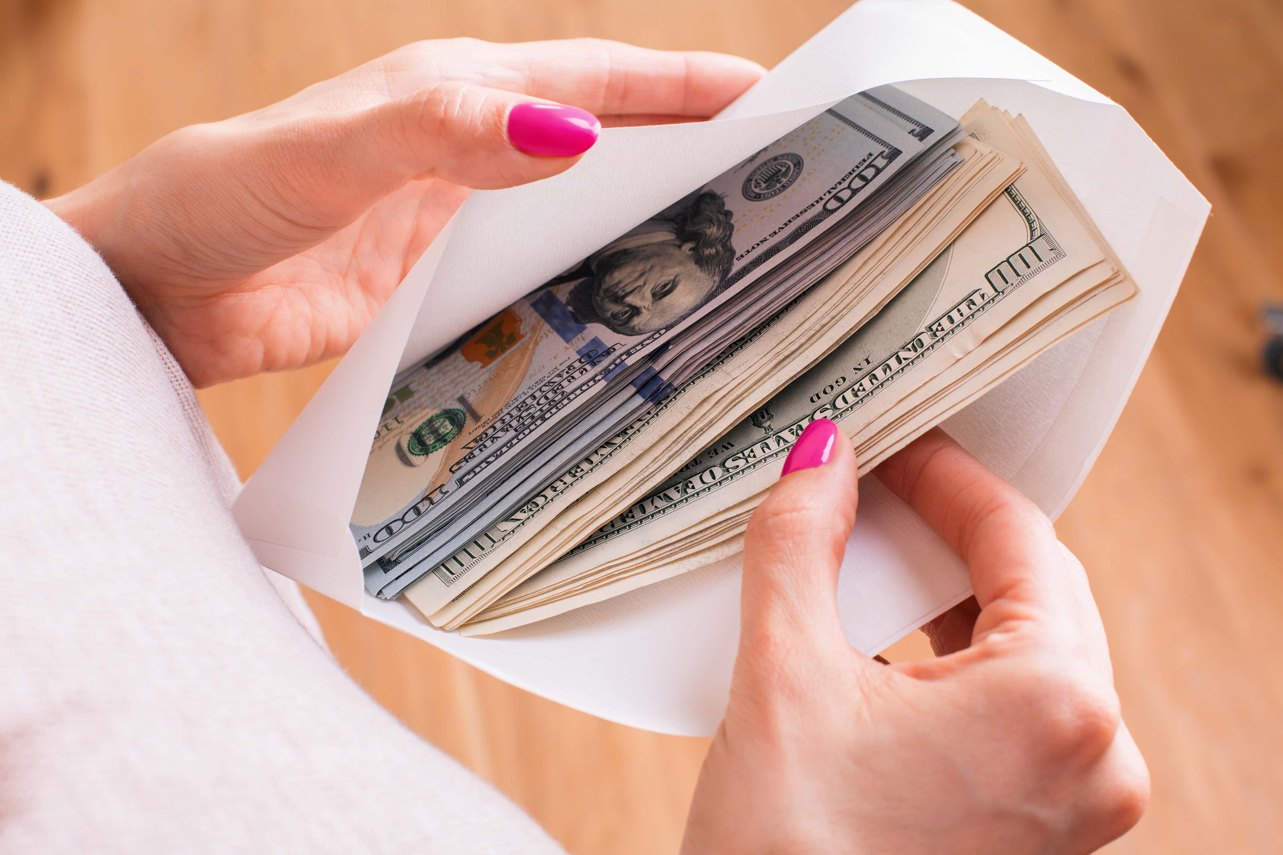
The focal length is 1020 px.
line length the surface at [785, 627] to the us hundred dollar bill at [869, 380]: 5.8 cm
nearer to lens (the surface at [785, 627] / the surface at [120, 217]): the surface at [785, 627]
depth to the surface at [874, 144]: 21.1 cm
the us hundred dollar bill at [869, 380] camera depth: 20.7 cm
